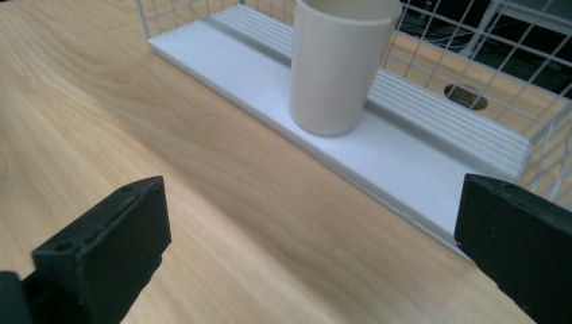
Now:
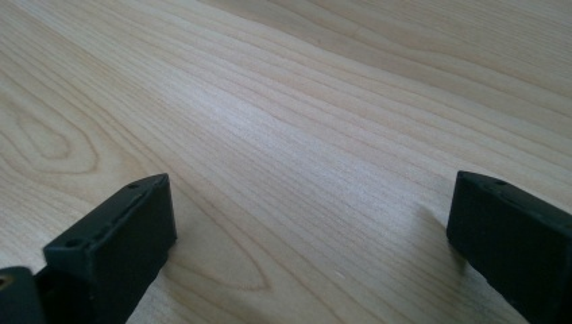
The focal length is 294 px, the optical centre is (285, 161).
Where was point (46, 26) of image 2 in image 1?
[182, 310]
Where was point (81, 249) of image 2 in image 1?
on the gripper
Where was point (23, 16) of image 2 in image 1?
[165, 295]
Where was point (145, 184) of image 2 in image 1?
on the gripper
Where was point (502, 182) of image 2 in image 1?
on the gripper
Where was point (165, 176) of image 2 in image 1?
on the gripper
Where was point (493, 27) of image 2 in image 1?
out of view
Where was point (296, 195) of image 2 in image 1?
out of view
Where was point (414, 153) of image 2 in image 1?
out of view
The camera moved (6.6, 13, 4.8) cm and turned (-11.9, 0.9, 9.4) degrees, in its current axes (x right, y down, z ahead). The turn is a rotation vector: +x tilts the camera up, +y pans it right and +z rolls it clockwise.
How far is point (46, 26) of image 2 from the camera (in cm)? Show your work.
Same point in image 1: (182, 310)
Lens distortion: small
Without the rotation = (182, 310) rotated by (11.9, -0.9, -9.4) degrees = (204, 254)
Disparity in y = 254 - 26 = 228 px
Pixels from centre = 254 - 161 = 93 px
Depth = (focal length * move down - pixels from centre * move ahead) / disparity = (294 * 13 - 93 * 4.8) / 228 = (3822 - 446.4) / 228 = 3375.6 / 228 = 14.8 cm
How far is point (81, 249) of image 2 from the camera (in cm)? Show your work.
Same point in image 1: it moves with the camera, so can't triangulate
Depth: about 5.1 cm
